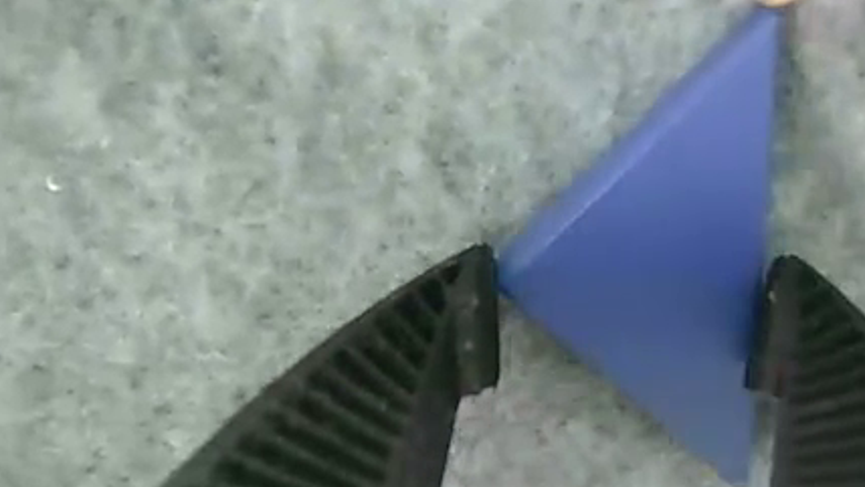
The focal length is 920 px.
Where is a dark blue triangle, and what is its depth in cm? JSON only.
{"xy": [639, 267], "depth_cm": 11.4}
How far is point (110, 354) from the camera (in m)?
0.126
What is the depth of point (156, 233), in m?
0.121
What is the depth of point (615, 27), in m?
0.115
